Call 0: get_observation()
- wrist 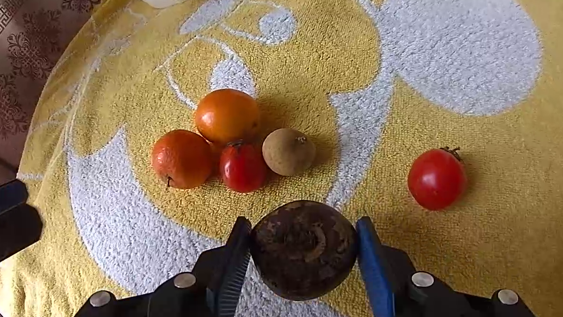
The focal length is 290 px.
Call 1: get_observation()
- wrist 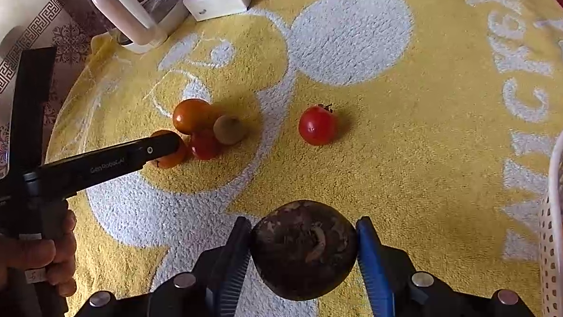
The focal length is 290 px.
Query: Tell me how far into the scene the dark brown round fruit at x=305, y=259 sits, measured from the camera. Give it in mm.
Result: 104
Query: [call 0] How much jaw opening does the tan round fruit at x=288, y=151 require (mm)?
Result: 30
